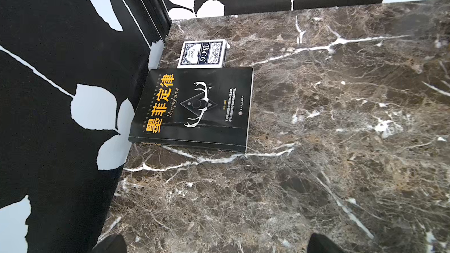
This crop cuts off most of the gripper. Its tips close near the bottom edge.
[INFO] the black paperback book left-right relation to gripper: left
